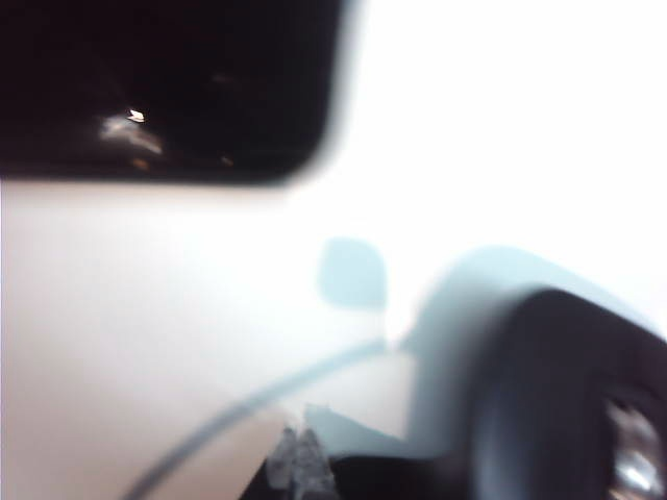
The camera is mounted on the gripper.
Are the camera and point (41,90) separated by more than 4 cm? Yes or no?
Yes.
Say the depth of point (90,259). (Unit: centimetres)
10.9 cm.
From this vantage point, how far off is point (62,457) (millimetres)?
116 mm.
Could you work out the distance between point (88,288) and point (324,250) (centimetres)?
5.5 cm.
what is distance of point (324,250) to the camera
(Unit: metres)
0.109 m.
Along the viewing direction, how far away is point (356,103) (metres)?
0.104 m.
